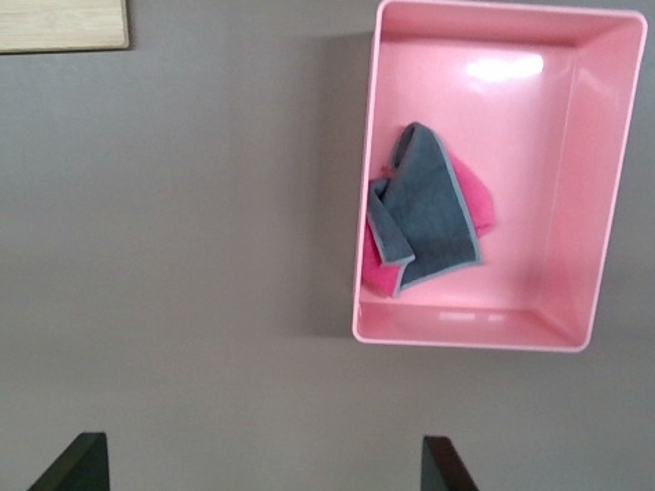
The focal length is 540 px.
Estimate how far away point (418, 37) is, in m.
0.562
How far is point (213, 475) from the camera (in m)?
0.674
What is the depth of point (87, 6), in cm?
54.1
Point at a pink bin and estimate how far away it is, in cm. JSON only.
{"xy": [524, 87], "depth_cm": 57.5}
